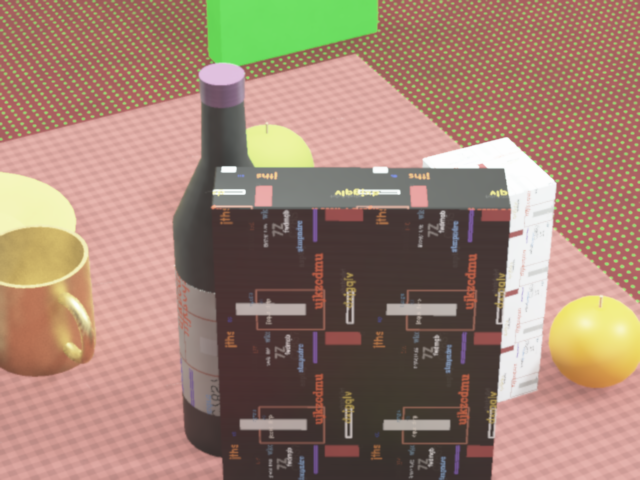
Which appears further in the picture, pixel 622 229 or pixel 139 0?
pixel 139 0

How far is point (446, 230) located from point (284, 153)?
433mm

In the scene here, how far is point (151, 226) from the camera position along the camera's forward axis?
1532mm

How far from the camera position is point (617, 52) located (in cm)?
340.8

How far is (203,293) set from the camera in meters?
1.198

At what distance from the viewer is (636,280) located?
277.4 centimetres

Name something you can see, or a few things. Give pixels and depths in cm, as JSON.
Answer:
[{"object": "box", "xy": [359, 320], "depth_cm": 113.0}]

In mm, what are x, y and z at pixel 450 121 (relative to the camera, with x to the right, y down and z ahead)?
(240, -218, 3188)

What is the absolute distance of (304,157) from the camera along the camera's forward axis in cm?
151.6

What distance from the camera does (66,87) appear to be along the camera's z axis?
3293 mm

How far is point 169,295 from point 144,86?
6.206 ft

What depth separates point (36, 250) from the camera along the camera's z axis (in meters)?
1.390

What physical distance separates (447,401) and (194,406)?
0.664 feet

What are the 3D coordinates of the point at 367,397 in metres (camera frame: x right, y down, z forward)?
(0.032, 0.106, 1.166)

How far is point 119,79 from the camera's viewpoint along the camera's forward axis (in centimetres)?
331.8

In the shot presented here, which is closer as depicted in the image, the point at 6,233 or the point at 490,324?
the point at 490,324

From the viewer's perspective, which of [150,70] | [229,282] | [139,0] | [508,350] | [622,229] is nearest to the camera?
[229,282]

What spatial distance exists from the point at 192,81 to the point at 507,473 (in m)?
2.135
